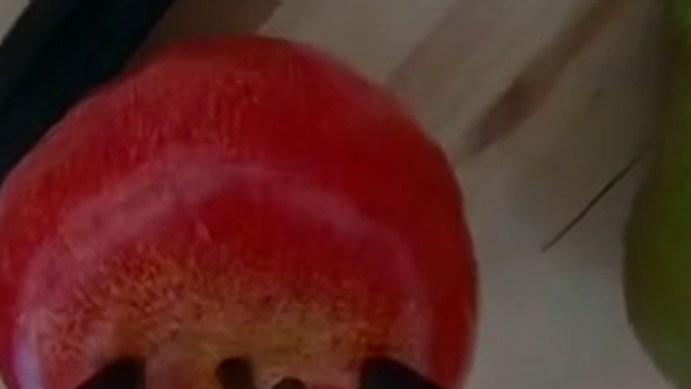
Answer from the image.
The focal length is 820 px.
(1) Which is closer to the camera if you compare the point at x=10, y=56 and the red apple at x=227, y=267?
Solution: That would be the red apple at x=227, y=267.
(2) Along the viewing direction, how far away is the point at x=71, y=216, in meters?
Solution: 0.099 meters from the camera.
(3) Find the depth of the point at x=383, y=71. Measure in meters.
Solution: It's roughly 0.165 meters from the lens.
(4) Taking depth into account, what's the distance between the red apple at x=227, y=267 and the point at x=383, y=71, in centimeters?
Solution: Estimated: 7.6 centimeters.
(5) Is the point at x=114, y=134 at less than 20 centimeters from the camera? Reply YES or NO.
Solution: YES.
